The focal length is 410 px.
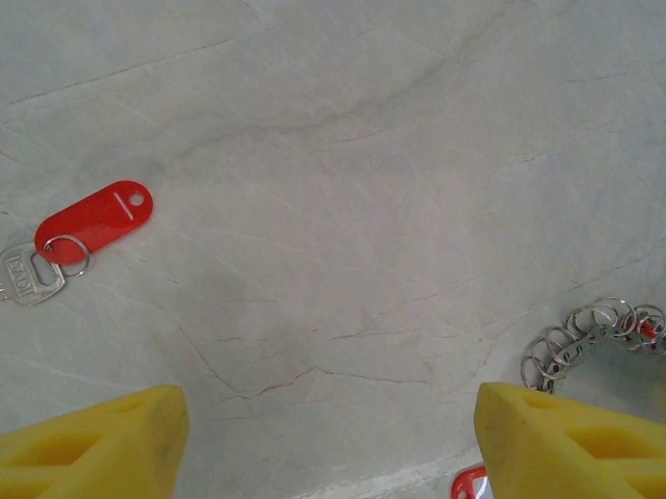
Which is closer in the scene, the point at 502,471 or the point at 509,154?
the point at 502,471

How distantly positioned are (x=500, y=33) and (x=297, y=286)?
19.7 centimetres

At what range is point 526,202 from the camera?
236 mm

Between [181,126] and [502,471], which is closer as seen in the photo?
[502,471]

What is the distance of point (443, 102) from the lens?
9.02 inches

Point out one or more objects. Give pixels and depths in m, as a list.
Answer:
- worktop (364, 156): 0.212 m
- red-tagged key (95, 217): 0.172 m

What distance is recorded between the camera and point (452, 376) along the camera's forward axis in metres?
0.211

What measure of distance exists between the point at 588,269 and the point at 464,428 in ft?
0.401

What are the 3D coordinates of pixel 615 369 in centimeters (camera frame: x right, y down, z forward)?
(17.1, 7.0, 23.9)

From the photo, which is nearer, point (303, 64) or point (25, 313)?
point (25, 313)

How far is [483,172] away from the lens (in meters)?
0.231

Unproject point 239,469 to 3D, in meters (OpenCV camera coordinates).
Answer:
(-0.038, 0.096, 0.179)

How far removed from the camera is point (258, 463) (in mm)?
181

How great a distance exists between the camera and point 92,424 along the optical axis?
0.236ft

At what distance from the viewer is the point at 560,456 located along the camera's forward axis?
62mm

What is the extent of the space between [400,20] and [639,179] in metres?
0.185

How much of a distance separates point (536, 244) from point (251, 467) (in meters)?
0.192

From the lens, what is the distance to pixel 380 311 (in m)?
0.205
